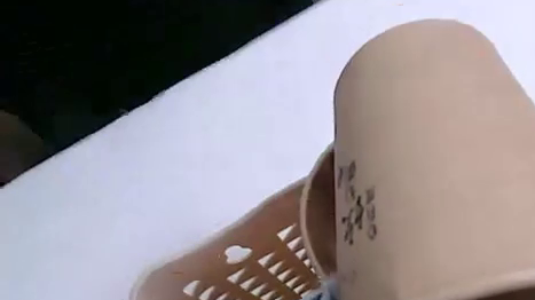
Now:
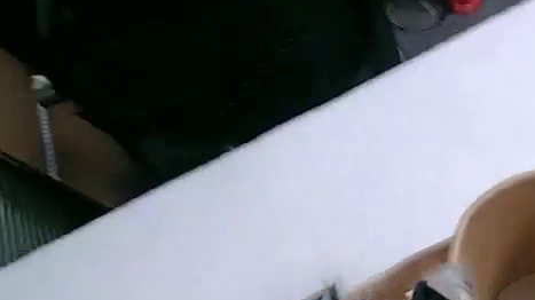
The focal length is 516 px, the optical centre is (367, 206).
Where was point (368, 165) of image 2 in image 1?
[274, 115]
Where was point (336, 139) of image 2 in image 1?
[240, 92]
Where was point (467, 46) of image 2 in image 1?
out of view
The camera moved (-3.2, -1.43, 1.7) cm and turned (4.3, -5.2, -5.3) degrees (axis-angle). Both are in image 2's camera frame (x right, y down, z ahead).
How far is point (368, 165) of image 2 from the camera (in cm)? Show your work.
Match in image 1: (274, 115)
Lens distortion: small
With the camera's turn undone = (274, 115) rotated by (-4.3, 5.2, 5.3) degrees = (329, 149)
Disparity in x = 329 - 368 = -39 px
Pixels from centre = 329 - 367 = -38 px
Depth = (focal length · move right - pixels from centre · move ahead) / disparity = (516 · (-3.2) - (-38) · 1.7) / (-39) = (-1651.2 - (-64.6)) / (-39) = -1586.6 / (-39) = 40.7 cm
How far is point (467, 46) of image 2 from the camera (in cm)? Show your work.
Match in image 1: out of view, so can't triangulate
Depth ≈ 44.1 cm
